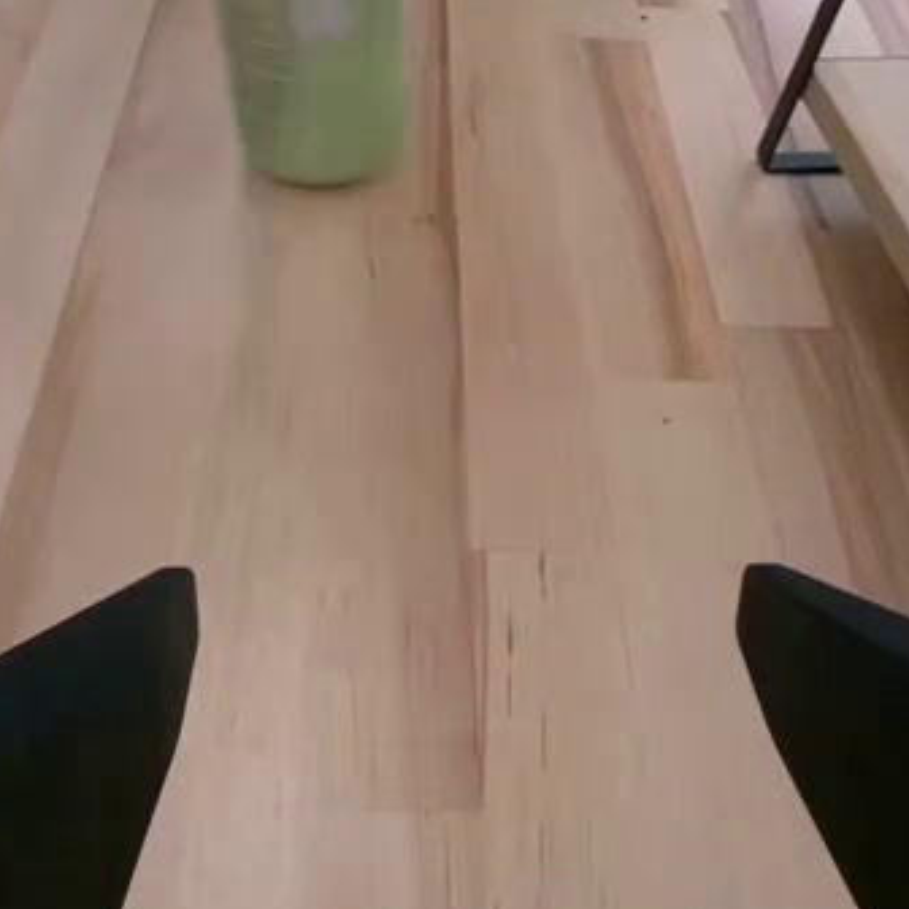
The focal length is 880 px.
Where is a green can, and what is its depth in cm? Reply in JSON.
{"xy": [315, 63], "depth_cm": 29.9}
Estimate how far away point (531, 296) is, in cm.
31.4
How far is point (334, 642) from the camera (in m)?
0.240
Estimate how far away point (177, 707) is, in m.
0.099
